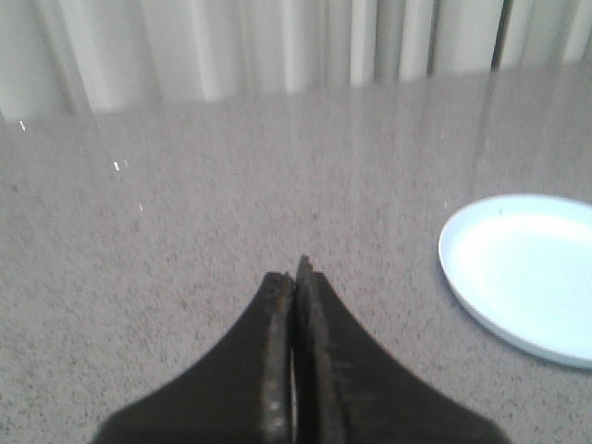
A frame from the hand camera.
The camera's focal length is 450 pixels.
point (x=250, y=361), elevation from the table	21 cm.
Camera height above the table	27 cm.
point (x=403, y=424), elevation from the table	22 cm.
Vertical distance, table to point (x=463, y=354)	0 cm.
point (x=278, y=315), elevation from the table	20 cm.
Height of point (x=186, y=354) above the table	0 cm.
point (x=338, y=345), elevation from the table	21 cm.
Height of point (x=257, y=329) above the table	20 cm.
